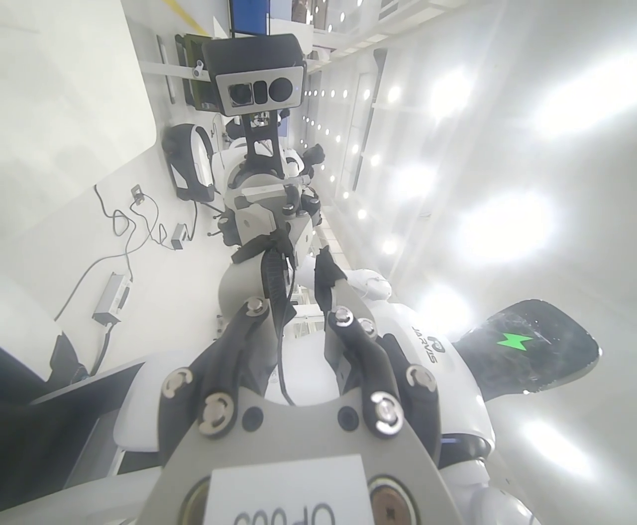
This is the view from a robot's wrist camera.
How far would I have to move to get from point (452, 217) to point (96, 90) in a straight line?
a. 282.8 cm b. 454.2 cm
b
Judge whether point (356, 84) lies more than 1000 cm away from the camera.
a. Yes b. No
b
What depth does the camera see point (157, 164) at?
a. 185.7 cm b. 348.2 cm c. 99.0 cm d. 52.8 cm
a
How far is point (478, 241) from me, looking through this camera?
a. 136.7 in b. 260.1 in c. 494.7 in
a
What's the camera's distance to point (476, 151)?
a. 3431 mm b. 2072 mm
a
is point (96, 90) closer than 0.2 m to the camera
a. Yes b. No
b
